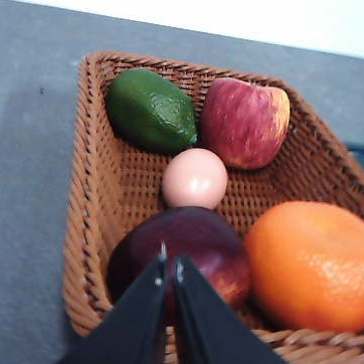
Could you tell me whether the red apple seen at <244, 123> would fit into a gap 160 millimetres wide? (Y/N)

Y.

Is the red apple seen at <244, 123> or is the pinkish egg seen at <194, 178> the farther one from the camera?

The red apple.

Estimate the camera's range to the green avocado seen at <151, 110>. Give it in millimeters. No need to be exact. Write numbers in words.

Three hundred forty-nine millimetres.

